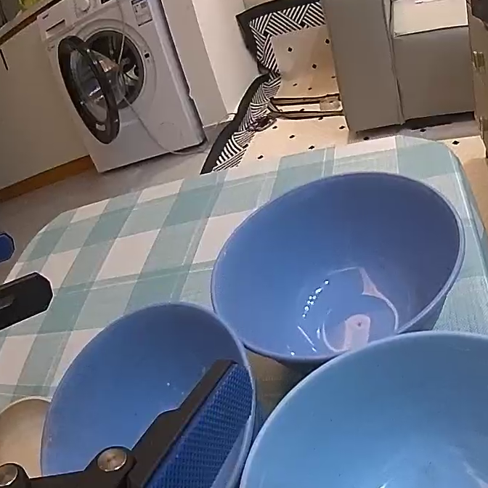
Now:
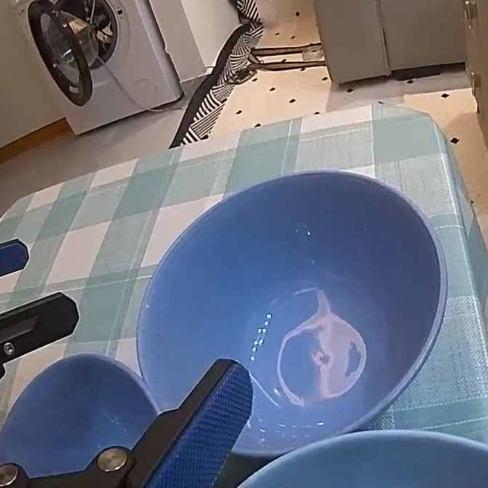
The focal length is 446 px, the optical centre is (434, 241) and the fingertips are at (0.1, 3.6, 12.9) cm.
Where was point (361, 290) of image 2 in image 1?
[392, 271]
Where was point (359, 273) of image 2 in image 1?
[390, 258]
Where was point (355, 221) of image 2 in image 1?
[390, 214]
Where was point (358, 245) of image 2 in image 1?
[393, 230]
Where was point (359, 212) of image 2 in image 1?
[393, 206]
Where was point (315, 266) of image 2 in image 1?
[353, 256]
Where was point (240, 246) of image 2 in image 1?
[287, 239]
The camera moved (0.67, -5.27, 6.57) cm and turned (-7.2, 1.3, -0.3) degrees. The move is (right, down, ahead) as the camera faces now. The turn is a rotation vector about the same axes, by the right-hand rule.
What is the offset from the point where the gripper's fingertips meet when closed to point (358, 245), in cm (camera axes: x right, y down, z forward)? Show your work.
Match in image 1: (393, 230)
Lens distortion: small
With the camera's turn undone = (393, 230) rotated by (7.2, -1.3, 0.3) degrees = (382, 173)
Parallax in y = 173 − 245 = -72 px
Pixels from centre = 173 − 241 = -68 px
Depth = (focal length × move down − pixels from centre × move ahead) / parallax = (446 × (-5.27) − (-68) × 6.57) / (-72) = (-2350.42 − (-446.76)) / (-72) = -1903.66 / (-72) = 26.4 cm
Right of the camera = (x − centre x) × depth / focal length = (358 − 434) × 26.4 / 446 = -4.5 cm
Down from the camera = (y − centre y) × depth / focal length = (245 − 241) × 26.4 / 446 = 0.2 cm
Offset = (right, down, depth) − fingertips = (-4.5, 0.2, 26.4) − (0.1, 3.6, 12.9) = (-4.6, -3.4, 13.5) cm
Between the fingers? no
